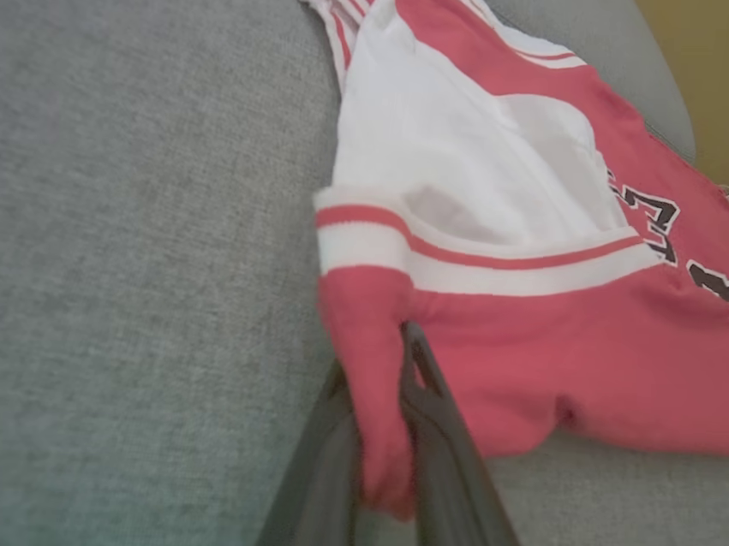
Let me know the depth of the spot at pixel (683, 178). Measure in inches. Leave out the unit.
10.9
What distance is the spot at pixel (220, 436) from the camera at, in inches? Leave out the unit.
3.2
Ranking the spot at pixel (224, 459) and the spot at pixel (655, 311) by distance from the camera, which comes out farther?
spot at pixel (655, 311)
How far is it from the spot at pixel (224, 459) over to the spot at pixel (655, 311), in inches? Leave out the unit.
6.8
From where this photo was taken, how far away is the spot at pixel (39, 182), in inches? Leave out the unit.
3.4
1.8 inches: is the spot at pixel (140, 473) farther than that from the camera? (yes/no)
yes
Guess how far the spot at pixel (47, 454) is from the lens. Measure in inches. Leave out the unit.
2.7
